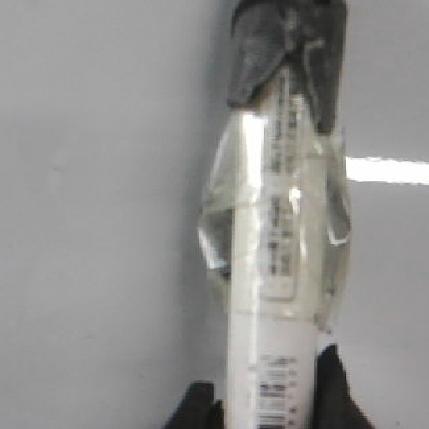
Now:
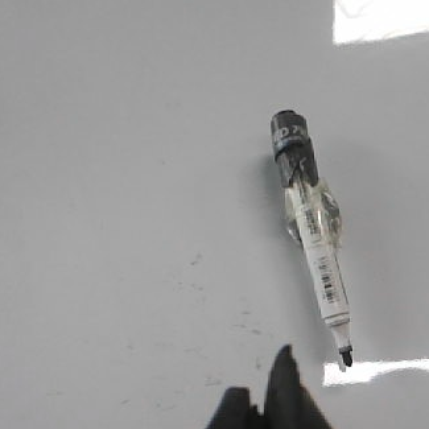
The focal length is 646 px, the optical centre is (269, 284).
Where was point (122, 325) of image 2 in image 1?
out of view
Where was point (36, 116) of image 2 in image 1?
out of view
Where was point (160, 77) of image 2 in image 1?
out of view
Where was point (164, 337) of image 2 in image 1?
out of view
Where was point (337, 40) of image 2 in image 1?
out of view
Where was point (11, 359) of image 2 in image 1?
out of view
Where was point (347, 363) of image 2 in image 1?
out of view
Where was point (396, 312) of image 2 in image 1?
out of view
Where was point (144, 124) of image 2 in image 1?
out of view
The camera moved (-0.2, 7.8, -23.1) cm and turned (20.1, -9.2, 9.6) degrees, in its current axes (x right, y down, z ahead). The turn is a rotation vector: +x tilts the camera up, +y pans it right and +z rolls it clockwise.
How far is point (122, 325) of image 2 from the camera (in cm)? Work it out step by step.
Same point in image 1: out of view, so can't triangulate
Depth ≈ 34.9 cm
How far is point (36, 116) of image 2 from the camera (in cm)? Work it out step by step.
Same point in image 1: out of view, so can't triangulate
Depth ≈ 37.4 cm
